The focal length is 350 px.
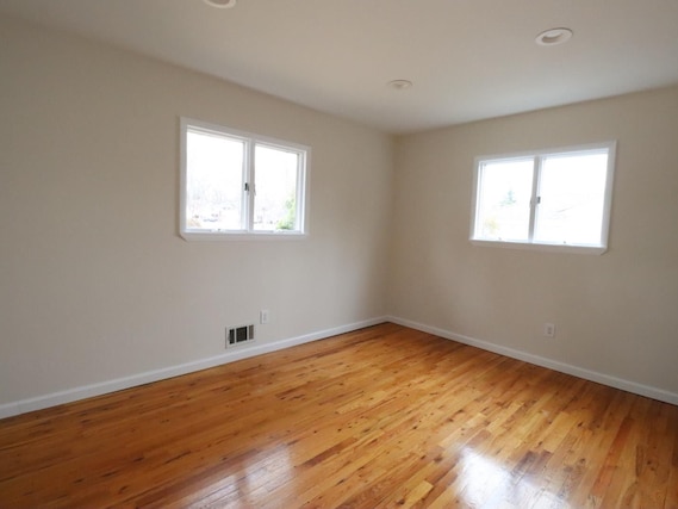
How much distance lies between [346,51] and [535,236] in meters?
2.51

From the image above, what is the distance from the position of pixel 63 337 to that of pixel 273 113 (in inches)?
98.3

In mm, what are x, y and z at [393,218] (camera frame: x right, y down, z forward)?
(759, -487, 4801)

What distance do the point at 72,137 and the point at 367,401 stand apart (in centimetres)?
279

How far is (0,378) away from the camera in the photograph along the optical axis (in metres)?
2.33

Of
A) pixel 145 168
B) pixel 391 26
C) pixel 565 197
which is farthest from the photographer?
pixel 565 197

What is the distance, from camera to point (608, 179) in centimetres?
297

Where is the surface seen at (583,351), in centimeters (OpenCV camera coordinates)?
(227, 89, 318)

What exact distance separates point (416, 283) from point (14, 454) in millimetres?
3848

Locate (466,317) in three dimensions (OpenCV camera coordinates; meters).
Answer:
(1.49, 0.73, 4.04)

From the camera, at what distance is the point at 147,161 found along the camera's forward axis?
109 inches

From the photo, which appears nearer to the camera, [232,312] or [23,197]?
[23,197]

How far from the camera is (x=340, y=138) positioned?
4058 mm

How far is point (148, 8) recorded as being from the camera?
81.7 inches

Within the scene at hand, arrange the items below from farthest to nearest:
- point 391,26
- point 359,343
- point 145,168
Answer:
point 359,343
point 145,168
point 391,26

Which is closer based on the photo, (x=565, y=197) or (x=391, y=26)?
(x=391, y=26)

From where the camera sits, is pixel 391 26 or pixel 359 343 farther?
pixel 359 343

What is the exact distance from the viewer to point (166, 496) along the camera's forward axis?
1708 millimetres

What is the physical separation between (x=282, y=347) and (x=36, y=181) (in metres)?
2.43

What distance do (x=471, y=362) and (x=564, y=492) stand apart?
173 centimetres

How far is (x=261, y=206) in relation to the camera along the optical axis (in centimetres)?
349

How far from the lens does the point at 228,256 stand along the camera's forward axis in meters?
3.27

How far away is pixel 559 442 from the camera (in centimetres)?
219
